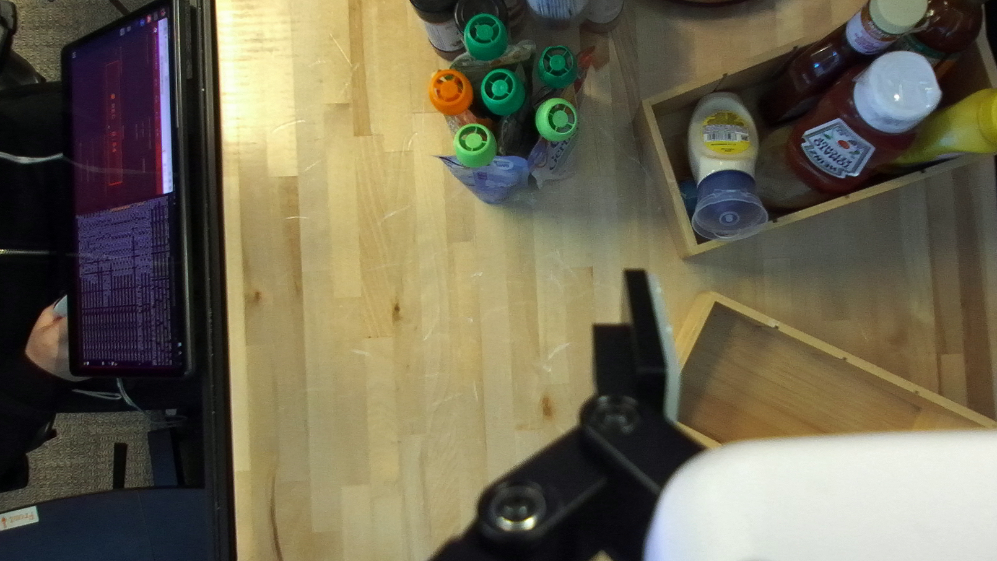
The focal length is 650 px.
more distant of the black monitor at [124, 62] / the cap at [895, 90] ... The black monitor.
